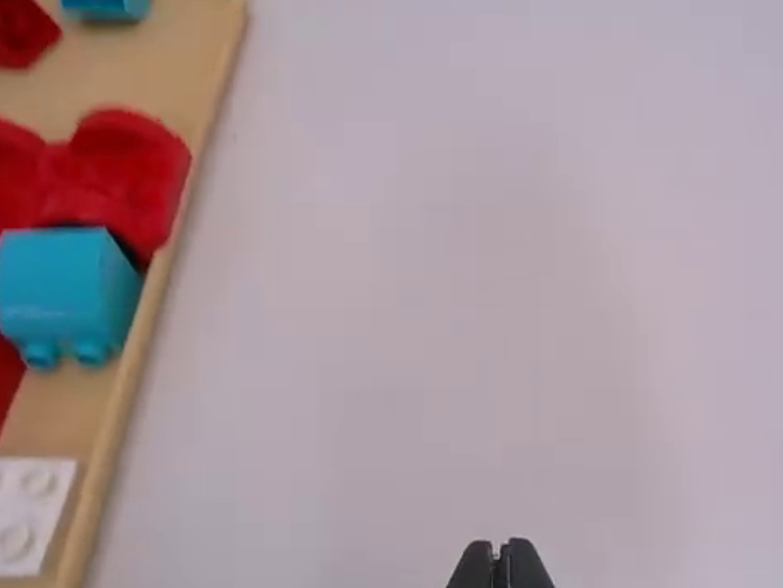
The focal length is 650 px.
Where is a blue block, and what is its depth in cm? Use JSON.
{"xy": [65, 292], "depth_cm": 20.0}
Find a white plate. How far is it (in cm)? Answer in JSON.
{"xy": [5, 515], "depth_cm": 18.1}
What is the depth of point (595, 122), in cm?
28.4
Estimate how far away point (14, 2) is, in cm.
29.5
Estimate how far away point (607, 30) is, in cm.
32.1
